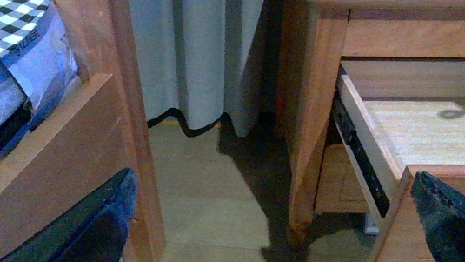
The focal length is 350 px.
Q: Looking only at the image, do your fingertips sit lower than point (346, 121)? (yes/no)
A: Yes.
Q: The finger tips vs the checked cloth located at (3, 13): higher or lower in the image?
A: Lower.
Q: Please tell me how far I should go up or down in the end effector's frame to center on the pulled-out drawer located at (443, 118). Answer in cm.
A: down: 15.2
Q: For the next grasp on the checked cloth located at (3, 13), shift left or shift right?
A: left
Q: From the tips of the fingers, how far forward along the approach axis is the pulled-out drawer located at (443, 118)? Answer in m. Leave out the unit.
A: 0.285
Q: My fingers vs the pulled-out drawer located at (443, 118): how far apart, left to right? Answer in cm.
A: right: 24.1
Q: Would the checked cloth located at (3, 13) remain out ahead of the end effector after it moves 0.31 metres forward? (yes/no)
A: No.
